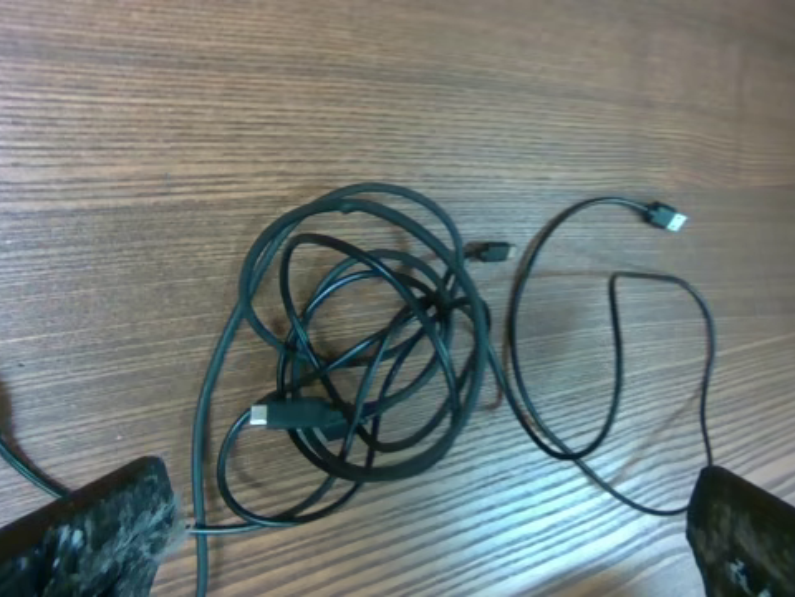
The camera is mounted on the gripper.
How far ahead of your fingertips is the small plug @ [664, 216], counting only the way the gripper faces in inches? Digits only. 10.1
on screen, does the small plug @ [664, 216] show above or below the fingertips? above
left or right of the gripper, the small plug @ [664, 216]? right
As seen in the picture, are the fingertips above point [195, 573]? yes
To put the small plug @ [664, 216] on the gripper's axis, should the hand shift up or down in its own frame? down
